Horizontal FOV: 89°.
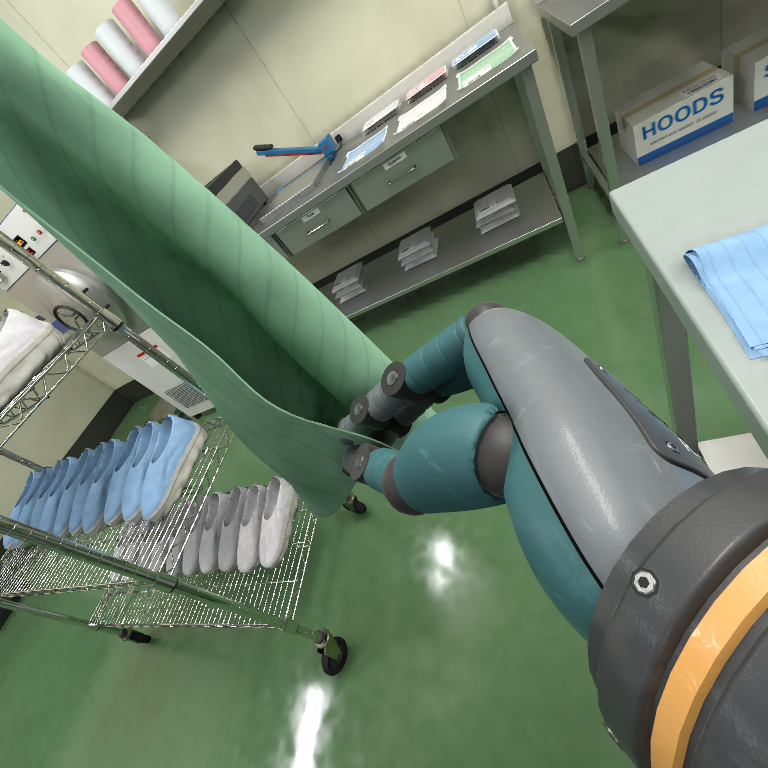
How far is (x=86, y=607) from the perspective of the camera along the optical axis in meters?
2.21

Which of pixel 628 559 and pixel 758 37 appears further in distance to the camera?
pixel 758 37

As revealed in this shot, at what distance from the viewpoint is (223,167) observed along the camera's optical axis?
229.1 cm

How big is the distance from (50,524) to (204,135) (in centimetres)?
207.0

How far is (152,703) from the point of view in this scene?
59.94 inches

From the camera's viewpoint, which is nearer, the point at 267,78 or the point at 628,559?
the point at 628,559

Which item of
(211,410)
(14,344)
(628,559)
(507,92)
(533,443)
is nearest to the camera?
(628,559)

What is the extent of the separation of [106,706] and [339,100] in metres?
3.00

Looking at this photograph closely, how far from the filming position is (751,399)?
0.968 ft

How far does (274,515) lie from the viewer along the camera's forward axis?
1230 mm

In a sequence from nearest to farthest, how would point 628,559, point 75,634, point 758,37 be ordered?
1. point 628,559
2. point 758,37
3. point 75,634

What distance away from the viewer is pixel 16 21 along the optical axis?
1.89 meters

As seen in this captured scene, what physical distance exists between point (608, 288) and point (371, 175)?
107.0 cm

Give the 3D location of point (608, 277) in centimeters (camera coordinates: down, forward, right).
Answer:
(-44.4, 161.7, 93.7)

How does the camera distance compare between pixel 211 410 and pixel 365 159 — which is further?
pixel 211 410

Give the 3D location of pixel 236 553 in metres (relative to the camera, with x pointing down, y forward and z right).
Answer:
(0.562, 1.285, -0.489)

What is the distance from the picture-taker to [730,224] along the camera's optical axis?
1.329 feet

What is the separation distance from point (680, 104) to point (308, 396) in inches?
78.42

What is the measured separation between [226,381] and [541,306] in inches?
70.05

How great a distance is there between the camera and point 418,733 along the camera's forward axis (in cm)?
99.4

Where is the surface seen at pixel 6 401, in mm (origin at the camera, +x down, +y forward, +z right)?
(34, 746, -727)

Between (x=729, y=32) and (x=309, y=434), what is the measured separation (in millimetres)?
2584

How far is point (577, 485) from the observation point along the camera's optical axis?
74mm
